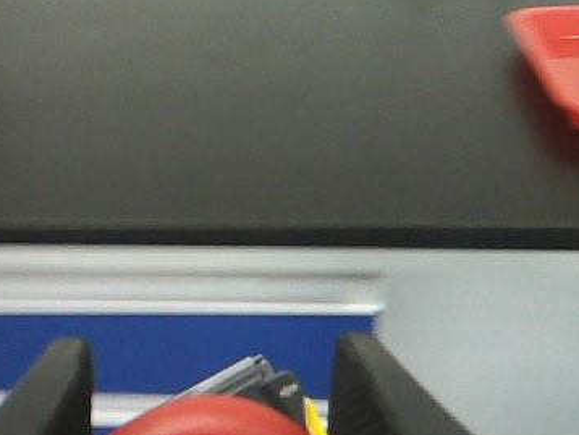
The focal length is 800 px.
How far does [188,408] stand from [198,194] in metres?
0.567

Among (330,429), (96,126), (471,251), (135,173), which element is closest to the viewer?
(330,429)

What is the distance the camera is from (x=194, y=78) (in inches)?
33.24

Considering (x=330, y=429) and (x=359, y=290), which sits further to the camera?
(x=359, y=290)

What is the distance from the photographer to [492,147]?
70.3 centimetres

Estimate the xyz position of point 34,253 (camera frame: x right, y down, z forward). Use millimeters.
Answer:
(-204, 29, 628)

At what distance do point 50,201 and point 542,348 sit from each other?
0.838 meters

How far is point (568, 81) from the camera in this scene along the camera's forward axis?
0.807m

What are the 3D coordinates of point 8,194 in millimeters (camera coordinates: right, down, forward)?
(-238, -19, 663)

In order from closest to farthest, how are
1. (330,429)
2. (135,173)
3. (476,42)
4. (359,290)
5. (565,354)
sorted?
(330,429) < (359,290) < (135,173) < (476,42) < (565,354)

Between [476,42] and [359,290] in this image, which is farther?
[476,42]

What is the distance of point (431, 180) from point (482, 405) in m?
0.736

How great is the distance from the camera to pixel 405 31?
93.8cm

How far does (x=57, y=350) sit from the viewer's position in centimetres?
10.9

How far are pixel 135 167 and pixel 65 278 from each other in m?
0.115

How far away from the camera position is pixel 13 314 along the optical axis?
681 mm

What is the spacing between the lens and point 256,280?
25.16 inches

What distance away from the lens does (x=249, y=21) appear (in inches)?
38.71

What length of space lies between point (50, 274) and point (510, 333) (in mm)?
788

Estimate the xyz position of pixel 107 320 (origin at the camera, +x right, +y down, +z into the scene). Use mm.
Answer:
(-156, 89, 680)

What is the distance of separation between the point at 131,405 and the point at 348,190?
0.927ft

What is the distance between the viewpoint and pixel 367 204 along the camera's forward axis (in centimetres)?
63.8

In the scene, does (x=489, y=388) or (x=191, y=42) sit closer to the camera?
(x=191, y=42)
